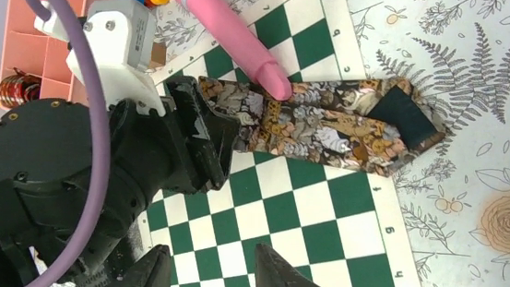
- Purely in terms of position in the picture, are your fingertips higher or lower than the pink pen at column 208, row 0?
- Lower
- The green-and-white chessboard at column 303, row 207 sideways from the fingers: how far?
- Right 9 centimetres
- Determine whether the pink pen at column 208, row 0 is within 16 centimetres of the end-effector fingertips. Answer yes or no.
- No
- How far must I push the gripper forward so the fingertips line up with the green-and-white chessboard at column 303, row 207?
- 16 centimetres
